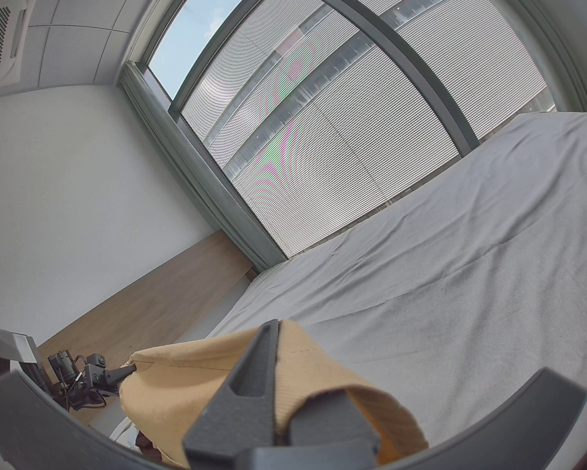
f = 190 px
What distance is the spot at (x=433, y=177) from the camera at? I need it in centimeters.
Answer:
Its depth is about 93.2 cm.
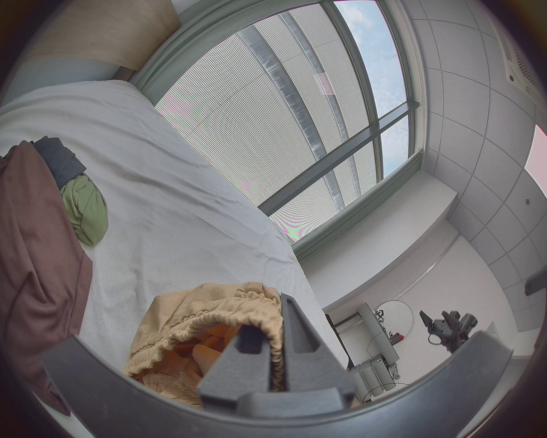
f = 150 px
What distance is the spot at (x=357, y=119) from the camera at? I need it in centimeters.
Answer:
Its depth is about 127.5 cm.
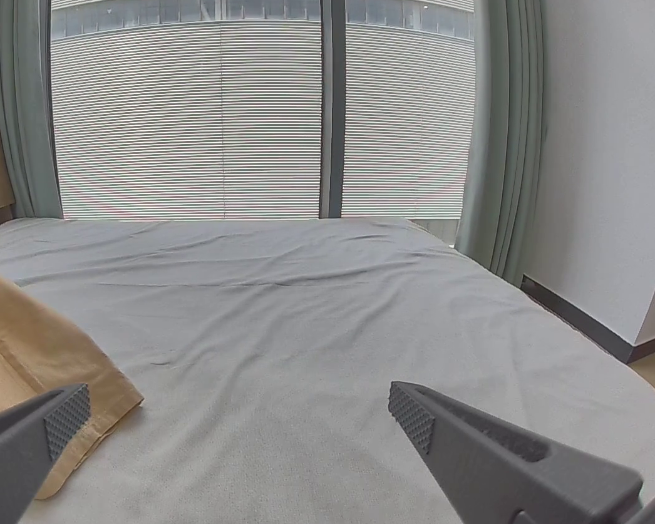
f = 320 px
What distance is the spot at (x=256, y=324) from the camera at? I need it in centimeters.
Answer:
Its depth is about 65.9 cm.
